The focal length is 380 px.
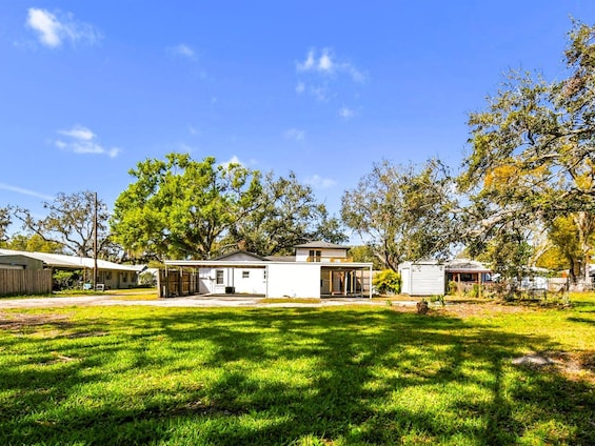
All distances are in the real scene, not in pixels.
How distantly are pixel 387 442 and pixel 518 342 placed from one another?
20.1ft

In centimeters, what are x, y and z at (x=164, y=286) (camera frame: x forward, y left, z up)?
(2305, 793, -382)

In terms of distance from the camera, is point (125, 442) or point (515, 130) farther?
point (515, 130)

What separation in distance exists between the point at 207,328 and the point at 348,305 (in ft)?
30.7

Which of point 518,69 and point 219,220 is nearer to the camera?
point 518,69

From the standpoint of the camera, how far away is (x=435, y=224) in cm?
1546

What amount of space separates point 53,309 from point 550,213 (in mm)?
17787

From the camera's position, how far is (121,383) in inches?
185

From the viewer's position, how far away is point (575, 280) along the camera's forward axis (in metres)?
34.2

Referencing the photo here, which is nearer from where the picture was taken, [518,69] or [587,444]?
[587,444]

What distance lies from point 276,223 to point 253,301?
20.6 metres

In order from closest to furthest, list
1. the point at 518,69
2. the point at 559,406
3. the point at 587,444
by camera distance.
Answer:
1. the point at 587,444
2. the point at 559,406
3. the point at 518,69

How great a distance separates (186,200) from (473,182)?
85.4 feet

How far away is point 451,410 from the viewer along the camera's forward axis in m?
3.81

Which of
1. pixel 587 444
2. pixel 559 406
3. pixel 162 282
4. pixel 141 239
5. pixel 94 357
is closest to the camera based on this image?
pixel 587 444

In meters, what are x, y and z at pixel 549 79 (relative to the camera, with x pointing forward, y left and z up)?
(10.45, -7.14, 4.07)

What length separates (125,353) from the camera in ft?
20.8

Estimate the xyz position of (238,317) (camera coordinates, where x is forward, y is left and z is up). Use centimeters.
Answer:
(1211, 186, -299)

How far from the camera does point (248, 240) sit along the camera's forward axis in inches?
1581

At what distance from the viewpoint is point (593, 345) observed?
24.1ft

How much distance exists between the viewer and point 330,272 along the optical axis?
29.4 metres

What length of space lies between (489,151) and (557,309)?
26.9ft

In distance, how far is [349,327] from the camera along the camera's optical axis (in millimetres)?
9889
